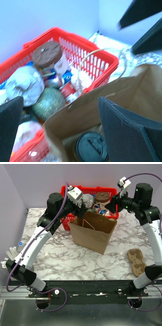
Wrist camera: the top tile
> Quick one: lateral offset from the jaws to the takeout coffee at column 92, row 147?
7.7 centimetres right
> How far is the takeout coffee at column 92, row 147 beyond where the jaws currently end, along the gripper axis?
Roughly 1.1 centimetres
